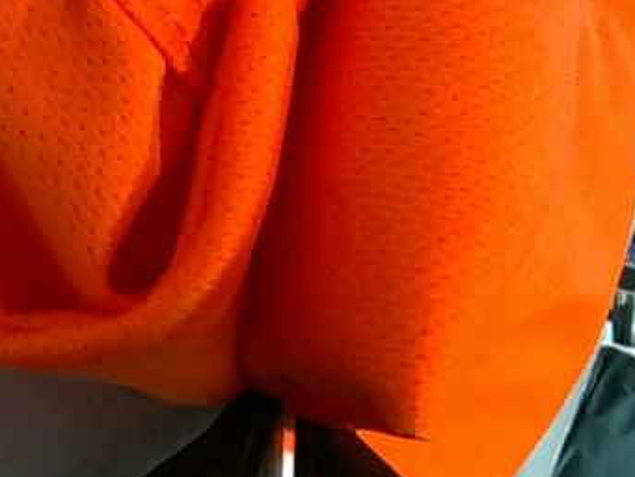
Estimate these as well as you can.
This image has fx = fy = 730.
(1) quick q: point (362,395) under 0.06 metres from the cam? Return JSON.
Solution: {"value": false}
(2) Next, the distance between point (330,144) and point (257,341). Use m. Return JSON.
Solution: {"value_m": 0.033}
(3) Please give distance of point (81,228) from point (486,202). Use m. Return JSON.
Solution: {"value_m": 0.052}
